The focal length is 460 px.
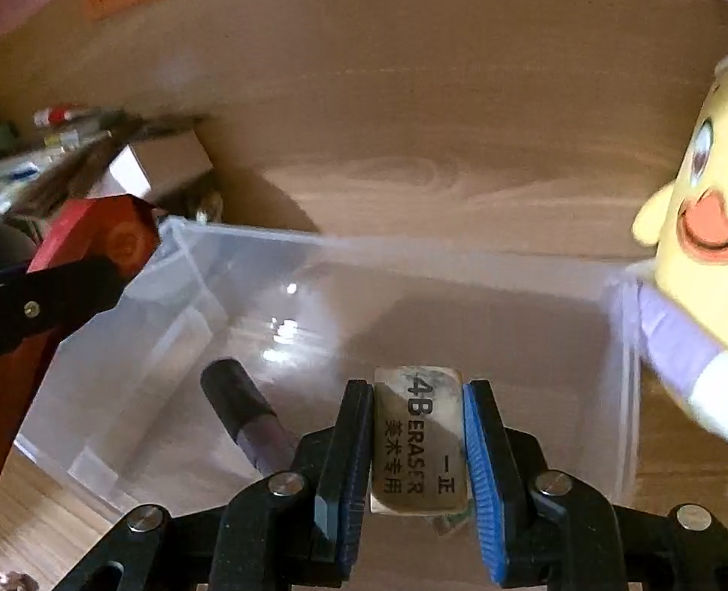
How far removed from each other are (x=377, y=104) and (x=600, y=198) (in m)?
0.150

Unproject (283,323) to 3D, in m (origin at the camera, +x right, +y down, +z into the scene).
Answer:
(-0.051, 0.018, 0.289)

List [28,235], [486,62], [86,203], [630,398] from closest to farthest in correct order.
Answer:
1. [630,398]
2. [86,203]
3. [486,62]
4. [28,235]

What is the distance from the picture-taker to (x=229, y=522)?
0.069m

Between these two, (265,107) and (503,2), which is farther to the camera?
(265,107)

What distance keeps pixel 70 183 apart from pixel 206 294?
13.3 centimetres

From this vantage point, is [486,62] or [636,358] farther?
[486,62]

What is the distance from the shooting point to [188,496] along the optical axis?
8.47 inches

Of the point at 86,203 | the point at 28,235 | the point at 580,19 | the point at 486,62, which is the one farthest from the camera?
the point at 28,235

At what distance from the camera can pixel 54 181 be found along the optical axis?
263 millimetres

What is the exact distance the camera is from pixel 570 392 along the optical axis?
0.215 meters

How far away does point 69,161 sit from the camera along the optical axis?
0.265m

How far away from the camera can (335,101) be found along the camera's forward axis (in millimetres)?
272

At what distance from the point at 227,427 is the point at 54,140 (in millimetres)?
273

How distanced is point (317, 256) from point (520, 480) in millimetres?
172

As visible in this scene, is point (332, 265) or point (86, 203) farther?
point (332, 265)

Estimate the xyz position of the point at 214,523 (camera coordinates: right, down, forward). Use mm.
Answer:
(-28, 42, 75)

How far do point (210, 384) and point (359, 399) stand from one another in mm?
136

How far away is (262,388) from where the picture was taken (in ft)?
0.853

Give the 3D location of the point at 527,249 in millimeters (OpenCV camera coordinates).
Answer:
(110, -31, 299)

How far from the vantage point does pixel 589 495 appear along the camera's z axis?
0.069 m

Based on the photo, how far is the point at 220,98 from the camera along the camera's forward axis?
0.293 meters

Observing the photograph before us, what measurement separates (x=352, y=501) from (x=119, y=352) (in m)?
0.212
